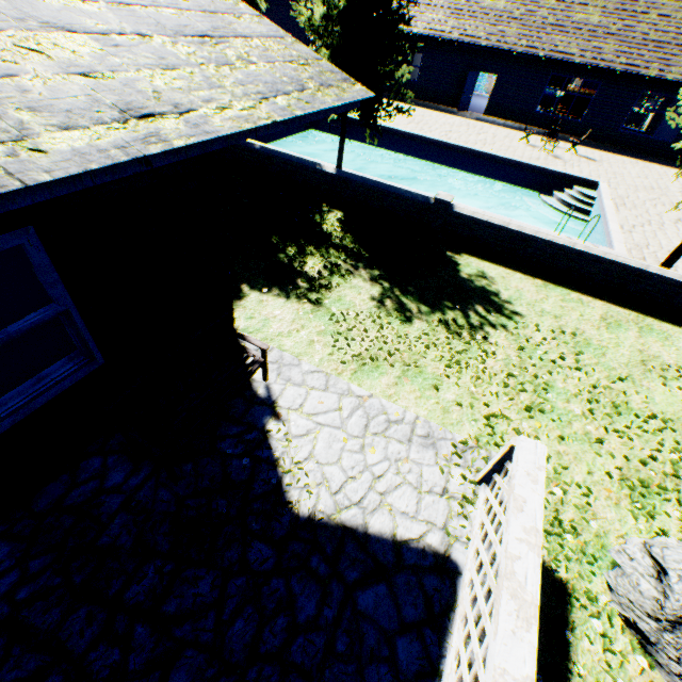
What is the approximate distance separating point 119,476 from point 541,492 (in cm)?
443

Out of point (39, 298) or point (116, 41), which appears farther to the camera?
point (39, 298)

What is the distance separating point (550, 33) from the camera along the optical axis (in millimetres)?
20391

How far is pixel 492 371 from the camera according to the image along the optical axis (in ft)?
19.0

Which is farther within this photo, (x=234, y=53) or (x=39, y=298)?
(x=39, y=298)

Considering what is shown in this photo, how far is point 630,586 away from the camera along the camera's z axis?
3514 millimetres

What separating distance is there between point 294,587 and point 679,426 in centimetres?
630

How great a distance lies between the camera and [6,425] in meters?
3.09

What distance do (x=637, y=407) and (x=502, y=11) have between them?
27220 millimetres

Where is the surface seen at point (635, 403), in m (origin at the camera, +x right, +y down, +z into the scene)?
(4.91, 1.04, 5.68)

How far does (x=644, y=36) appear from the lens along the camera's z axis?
19.3 m

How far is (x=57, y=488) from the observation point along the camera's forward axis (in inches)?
145

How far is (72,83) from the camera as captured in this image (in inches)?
65.1

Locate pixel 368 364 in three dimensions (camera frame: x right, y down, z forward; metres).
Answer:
(0.44, 0.39, 5.54)

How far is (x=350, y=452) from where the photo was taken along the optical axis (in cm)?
442

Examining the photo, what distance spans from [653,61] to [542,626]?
28.5 m

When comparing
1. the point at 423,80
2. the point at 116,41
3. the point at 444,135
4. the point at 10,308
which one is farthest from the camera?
the point at 423,80

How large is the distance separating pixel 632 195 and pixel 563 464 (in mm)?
15269

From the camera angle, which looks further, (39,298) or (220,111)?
(39,298)

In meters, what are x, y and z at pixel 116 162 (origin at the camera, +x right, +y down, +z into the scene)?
(-0.96, -0.76, 1.46)

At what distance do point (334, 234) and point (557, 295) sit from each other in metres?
5.42

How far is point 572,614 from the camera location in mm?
3459

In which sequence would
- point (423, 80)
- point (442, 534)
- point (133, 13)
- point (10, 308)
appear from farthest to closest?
1. point (423, 80)
2. point (10, 308)
3. point (442, 534)
4. point (133, 13)
